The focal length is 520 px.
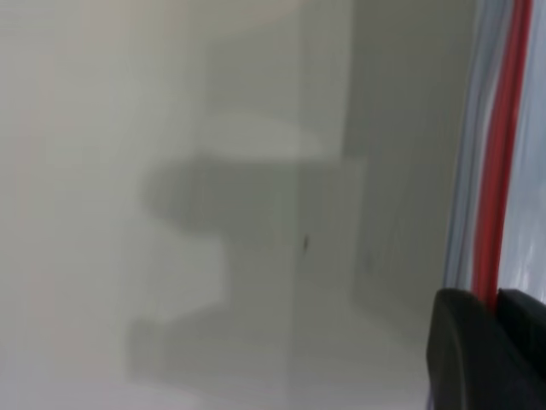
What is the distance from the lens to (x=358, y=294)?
0.236 meters

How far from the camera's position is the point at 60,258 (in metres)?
0.225

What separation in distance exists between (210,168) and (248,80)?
42 mm

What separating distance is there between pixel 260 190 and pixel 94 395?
11.5 centimetres

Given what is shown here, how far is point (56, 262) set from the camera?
22.5 cm

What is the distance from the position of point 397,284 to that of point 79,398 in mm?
148

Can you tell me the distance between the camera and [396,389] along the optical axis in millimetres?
239

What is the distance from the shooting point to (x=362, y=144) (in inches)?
9.20

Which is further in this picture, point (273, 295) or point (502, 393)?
point (273, 295)

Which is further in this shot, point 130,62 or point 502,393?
point 130,62

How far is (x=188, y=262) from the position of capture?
229 millimetres

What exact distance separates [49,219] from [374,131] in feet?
0.479

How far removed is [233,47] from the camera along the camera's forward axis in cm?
22.9

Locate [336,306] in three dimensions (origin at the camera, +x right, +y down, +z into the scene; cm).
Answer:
(2.6, 4.3, 23.5)

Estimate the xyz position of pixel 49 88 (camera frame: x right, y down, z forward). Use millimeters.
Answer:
(-97, -52, 223)

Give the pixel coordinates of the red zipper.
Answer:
[499, 172]

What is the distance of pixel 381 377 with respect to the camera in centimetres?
23.8
